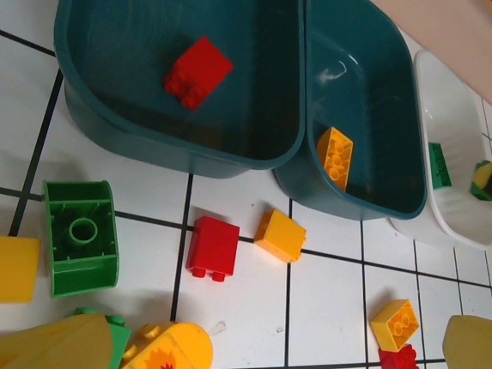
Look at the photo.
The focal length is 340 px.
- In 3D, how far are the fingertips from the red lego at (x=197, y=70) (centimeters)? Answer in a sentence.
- The distance separating the red lego at (x=197, y=70) from the fingertips is 21.8 centimeters.
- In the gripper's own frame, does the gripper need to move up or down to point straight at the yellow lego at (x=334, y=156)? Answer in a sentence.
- To aim directly at the yellow lego at (x=334, y=156), the end effector must shift, in its own frame, down.
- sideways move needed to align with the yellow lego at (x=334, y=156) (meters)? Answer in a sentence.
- With respect to the gripper tips, the lateral displacement of the yellow lego at (x=334, y=156) is 0.060 meters to the right.
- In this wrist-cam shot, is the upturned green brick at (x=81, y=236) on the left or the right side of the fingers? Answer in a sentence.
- To reach the upturned green brick at (x=81, y=236), the hand has to go left.
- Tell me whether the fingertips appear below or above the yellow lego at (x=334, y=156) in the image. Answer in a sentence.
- In the image, the fingertips are below the yellow lego at (x=334, y=156).
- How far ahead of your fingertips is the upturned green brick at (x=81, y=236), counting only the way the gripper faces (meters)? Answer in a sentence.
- In the gripper's forward direction, the gap from the tips to the upturned green brick at (x=81, y=236) measures 0.089 meters.
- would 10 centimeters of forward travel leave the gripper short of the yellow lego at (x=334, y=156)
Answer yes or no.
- yes
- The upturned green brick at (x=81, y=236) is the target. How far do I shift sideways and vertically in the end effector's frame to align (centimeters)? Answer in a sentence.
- The in-plane displacement from the gripper axis to the upturned green brick at (x=81, y=236) amounts to 10.6 centimeters to the left and 2.4 centimeters down.
